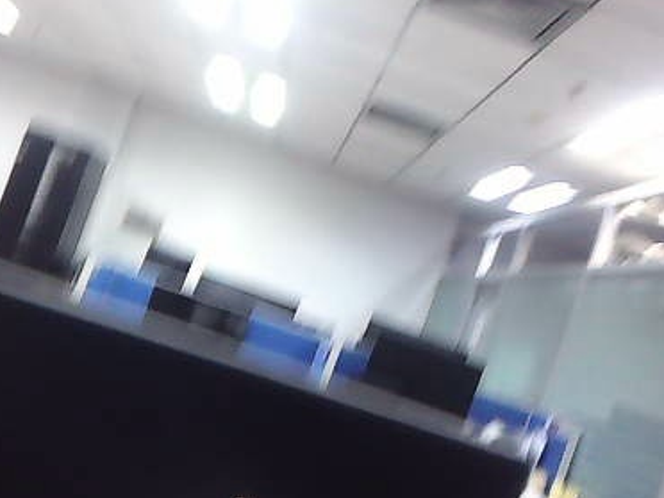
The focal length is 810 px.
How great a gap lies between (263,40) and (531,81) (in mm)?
1360

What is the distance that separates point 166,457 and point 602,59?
3231mm

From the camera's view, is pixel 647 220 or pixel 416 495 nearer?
pixel 416 495

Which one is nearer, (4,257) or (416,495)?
(416,495)

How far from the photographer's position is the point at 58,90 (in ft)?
17.564

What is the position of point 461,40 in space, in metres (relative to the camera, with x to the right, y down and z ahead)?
(0.552, -0.892, 3.527)

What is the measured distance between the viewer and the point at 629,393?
10.853ft

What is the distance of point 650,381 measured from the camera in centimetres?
319.3

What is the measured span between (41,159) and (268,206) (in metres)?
1.729

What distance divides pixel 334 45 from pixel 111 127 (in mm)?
2130

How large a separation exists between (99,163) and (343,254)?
1.935m

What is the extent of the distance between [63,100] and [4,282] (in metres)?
5.289

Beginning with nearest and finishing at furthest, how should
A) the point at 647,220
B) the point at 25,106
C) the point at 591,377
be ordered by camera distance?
the point at 591,377, the point at 647,220, the point at 25,106

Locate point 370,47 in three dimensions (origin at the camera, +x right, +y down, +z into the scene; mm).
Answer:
(180, -950, 3873)

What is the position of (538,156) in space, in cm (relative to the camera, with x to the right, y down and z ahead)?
(111.6, -50.1, 445.4)

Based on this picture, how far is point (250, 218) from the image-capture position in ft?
18.602

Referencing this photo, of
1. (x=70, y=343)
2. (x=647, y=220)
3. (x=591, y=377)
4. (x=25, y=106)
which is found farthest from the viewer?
(x=25, y=106)

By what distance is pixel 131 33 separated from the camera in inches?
180.68

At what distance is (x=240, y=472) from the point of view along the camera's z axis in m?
0.433

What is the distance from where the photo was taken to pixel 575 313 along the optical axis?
157.62 inches

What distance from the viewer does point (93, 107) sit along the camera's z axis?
17.910 ft

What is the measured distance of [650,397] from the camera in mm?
3148

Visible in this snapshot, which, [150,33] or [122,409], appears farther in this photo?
[150,33]
